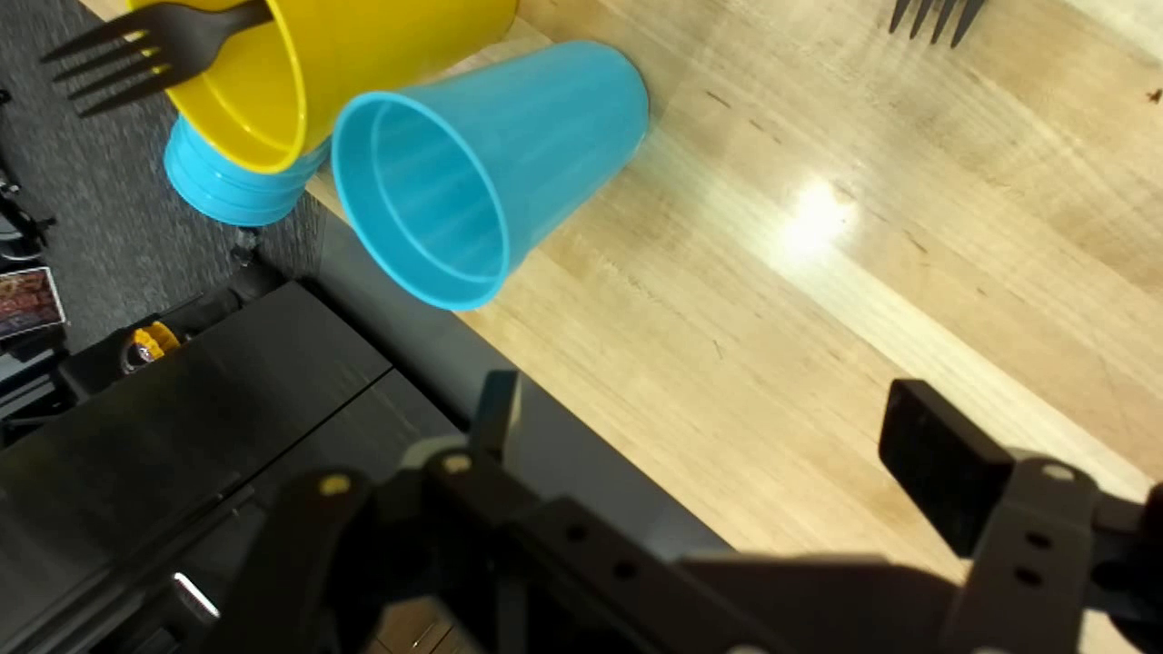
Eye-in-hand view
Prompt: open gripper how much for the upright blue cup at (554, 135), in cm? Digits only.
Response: 6.4

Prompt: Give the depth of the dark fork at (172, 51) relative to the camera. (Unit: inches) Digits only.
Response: 9.3

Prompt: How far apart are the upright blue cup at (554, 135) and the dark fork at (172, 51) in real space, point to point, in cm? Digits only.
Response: 14.1

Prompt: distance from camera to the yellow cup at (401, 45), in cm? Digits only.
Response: 23.6

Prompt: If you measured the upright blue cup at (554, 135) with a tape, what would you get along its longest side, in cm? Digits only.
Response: 12.1

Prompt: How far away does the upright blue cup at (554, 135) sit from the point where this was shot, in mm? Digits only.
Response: 218

